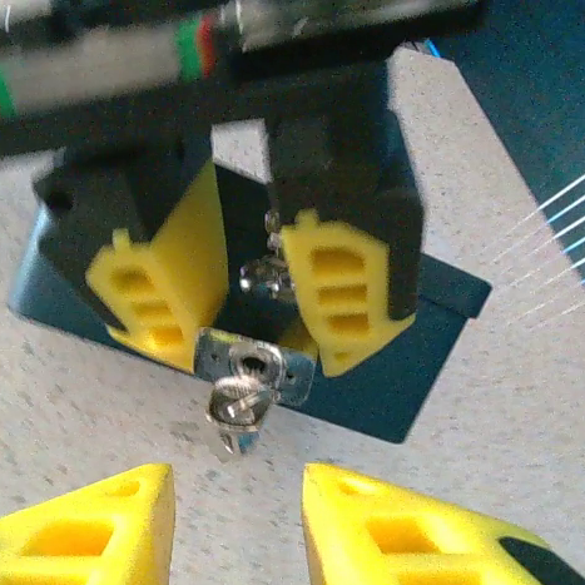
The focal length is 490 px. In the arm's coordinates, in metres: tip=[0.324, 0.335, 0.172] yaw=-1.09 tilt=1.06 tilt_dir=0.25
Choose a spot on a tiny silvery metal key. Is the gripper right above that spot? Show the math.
Tiny silvery metal key: at (237, 407)
Going straight down, the gripper lands at: (102, 558)
Offset right in the picture ≈ 0.006 m
Offset up in the picture ≈ 0.022 m
Picture right, in the arm's axes = (cos(yaw), sin(yaw)) = (cos(-1.09), sin(-1.09)) = (0.462, -0.887)
Picture up, in the arm's axes = (-sin(yaw), cos(yaw)) = (0.887, 0.462)
Move = offset right × picture right + offset up × picture up = 0.006 × (0.462, -0.887) + 0.022 × (0.887, 0.462) = (0.022, 0.005) m
New position = tip + move = (0.324, 0.335) + (0.022, 0.005) = (0.346, 0.340) m
Distance to move = √(0.022² + 0.005²) = 0.023 m
Lined up (within 0.02 m)? 0.023 ≥ 0.02, so no
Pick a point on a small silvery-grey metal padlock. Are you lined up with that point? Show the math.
Small silvery-grey metal padlock: at (248, 360)
Going straight down, the gripper lands at: (102, 558)
Offset right in the picture ≈ 0.009 m
Offset up in the picture ≈ 0.035 m
Picture right, in the arm's axes = (cos(yaw), sin(yaw)) = (cos(-1.09), sin(-1.09)) = (0.462, -0.887)
Picture up, in the arm's axes = (-sin(yaw), cos(yaw)) = (0.887, 0.462)
Move = offset right × picture right + offset up × picture up = 0.009 × (0.462, -0.887) + 0.035 × (0.887, 0.462) = (0.035, 0.008) m
New position = tip + move = (0.324, 0.335) + (0.035, 0.008) = (0.359, 0.343) m
Distance to move = √(0.035² + 0.008²) = 0.036 m
Lined up (within 0.02 m)? 0.036 ≥ 0.02, so no
